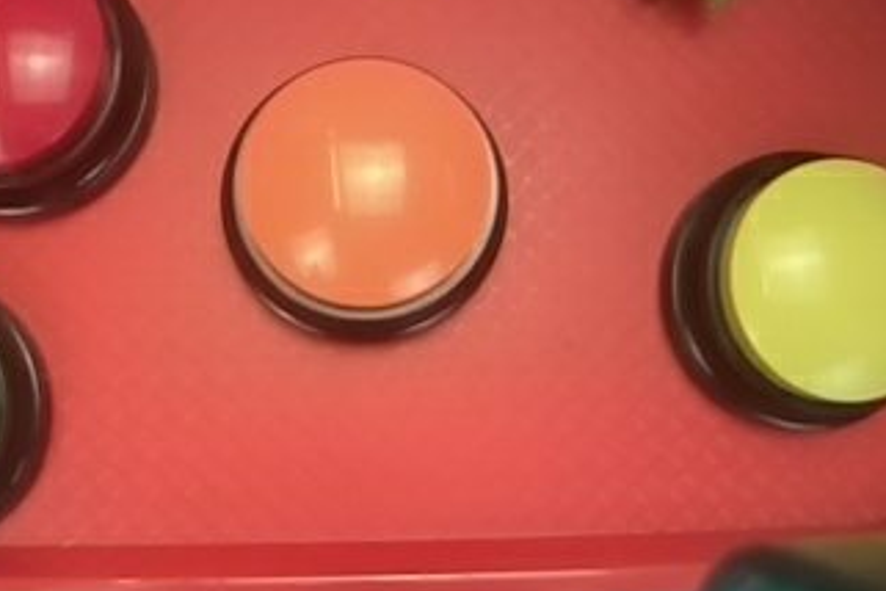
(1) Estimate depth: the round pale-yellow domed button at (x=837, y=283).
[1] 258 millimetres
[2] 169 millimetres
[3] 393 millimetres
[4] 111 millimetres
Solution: 1
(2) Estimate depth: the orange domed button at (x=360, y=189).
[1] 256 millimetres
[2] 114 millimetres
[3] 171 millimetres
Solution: 1
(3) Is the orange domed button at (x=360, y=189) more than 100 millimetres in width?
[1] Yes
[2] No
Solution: 2
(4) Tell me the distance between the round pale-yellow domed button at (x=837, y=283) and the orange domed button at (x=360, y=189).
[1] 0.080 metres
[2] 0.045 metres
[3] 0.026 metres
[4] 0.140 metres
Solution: 4
